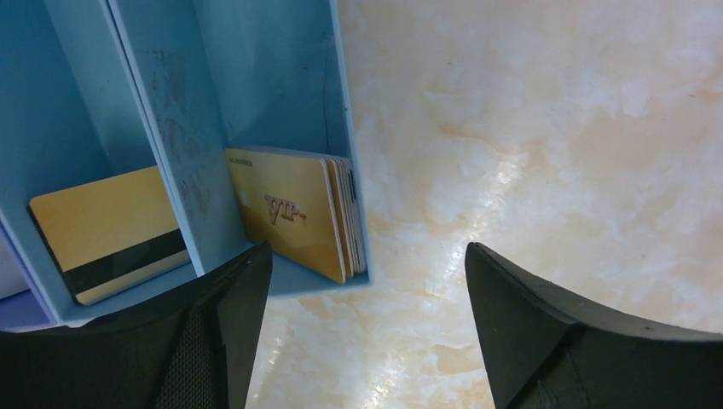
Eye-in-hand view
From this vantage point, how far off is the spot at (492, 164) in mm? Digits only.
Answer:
216
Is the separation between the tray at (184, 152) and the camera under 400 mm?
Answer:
Yes
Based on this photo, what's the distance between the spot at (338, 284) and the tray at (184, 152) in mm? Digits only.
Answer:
86
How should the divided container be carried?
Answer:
It should be kept level so that its contents do not slide out.
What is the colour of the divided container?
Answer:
The divided container is blue.
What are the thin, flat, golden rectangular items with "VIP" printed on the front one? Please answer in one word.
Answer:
Cards
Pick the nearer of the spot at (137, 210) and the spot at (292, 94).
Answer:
spot at (137, 210)
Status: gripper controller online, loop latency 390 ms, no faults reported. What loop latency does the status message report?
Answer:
The reported loop latency is 390 ms.
